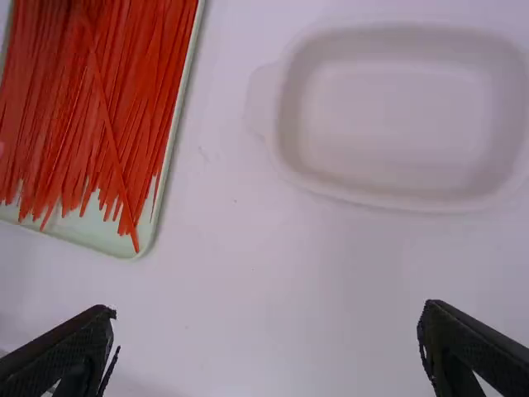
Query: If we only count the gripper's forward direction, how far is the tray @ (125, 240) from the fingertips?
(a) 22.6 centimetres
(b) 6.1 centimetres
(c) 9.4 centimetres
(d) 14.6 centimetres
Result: (a) 22.6 centimetres
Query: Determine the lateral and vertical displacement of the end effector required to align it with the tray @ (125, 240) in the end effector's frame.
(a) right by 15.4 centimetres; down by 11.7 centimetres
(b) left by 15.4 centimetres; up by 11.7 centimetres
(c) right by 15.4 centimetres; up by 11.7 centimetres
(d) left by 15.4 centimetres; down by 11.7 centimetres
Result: (d) left by 15.4 centimetres; down by 11.7 centimetres
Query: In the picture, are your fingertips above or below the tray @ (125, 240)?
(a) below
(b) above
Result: (a) below
